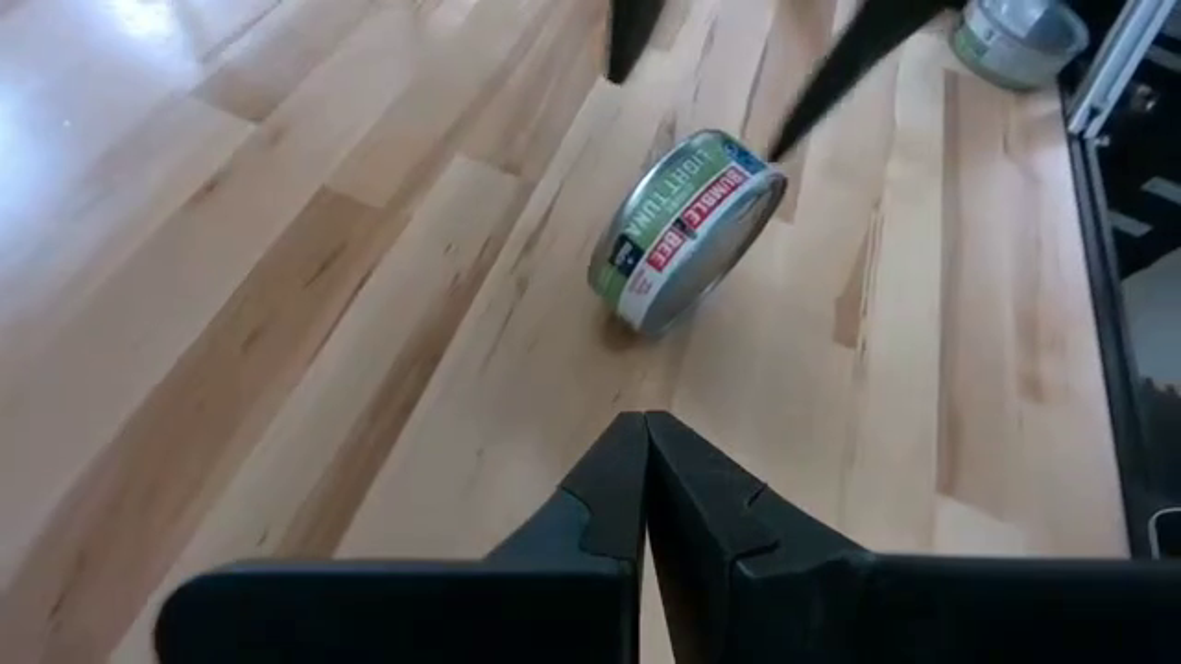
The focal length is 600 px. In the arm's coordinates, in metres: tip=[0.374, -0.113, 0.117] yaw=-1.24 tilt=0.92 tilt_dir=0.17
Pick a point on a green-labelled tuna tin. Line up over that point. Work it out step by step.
Green-labelled tuna tin: pixel (694, 213)
Going straight down, the gripper lands at: (551, 569)
Gap right in the picture ≈ 0.034 m
Gap up in the picture ≈ 0.103 m
Picture right, in the arm's axes = (cos(yaw), sin(yaw)) = (cos(-1.24), sin(-1.24)) = (0.325, -0.946)
Picture up, in the arm's axes = (-sin(yaw), cos(yaw)) = (0.946, 0.325)
Move = gap right * picture right + gap up * picture up = 0.034 * (0.325, -0.946) + 0.103 * (0.946, 0.325) = (0.108, 0.001) m
Goal = tip + move = (0.374, -0.113) + (0.108, 0.001) = (0.482, -0.112) m
Length of the move = sqrt(0.108^2 + 0.001^2) = 0.108 m
Lined up before moving (within 0.02 m)? 0.108 >= 0.02, so no
